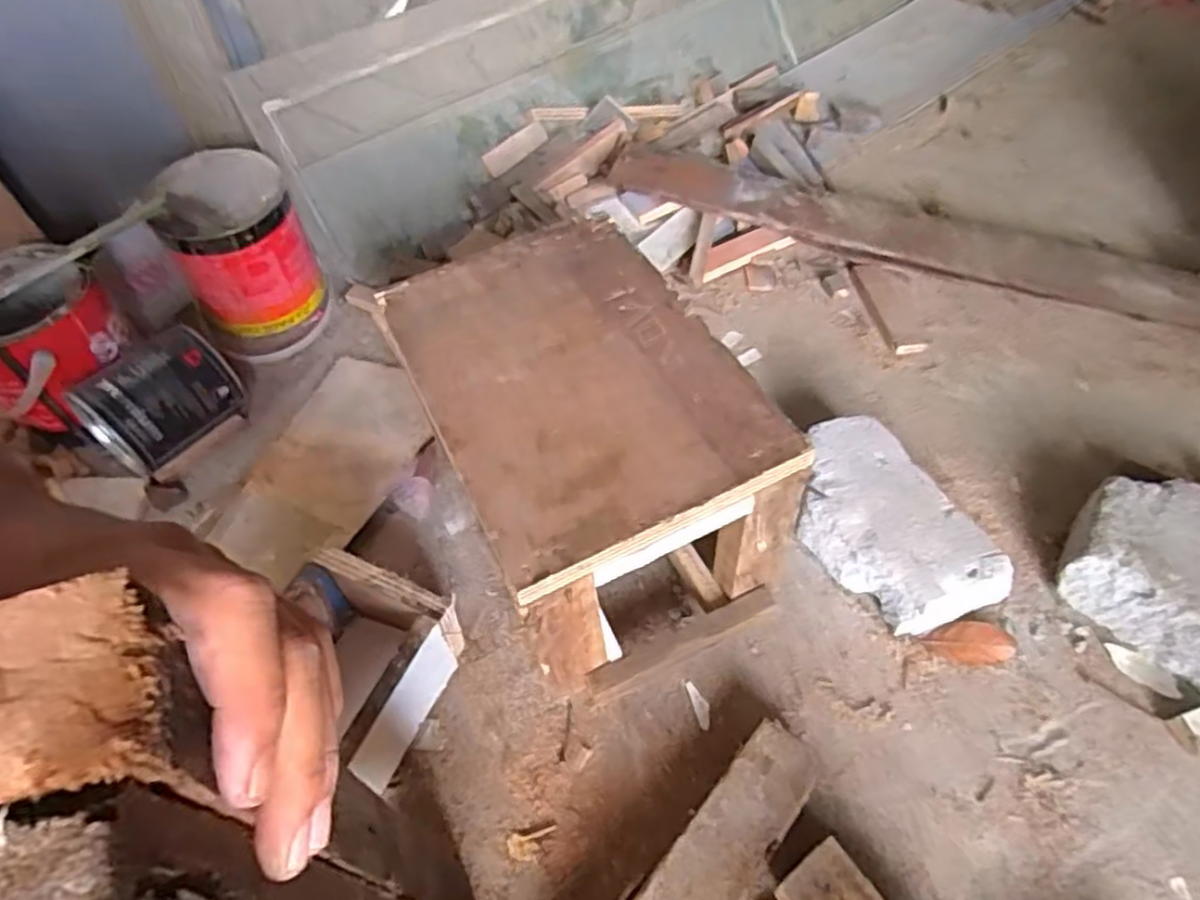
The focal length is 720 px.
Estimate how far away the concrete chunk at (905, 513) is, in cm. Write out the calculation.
Opposite edges: (809, 429), (978, 610)
Real span ≈ 23.4 cm
Apparent span = √((978 − 809)² + (610 − 429)²) = 248 px
Depth = focal length × real span / apparent span = 720 × 23.4 / 248 = 67.9 cm
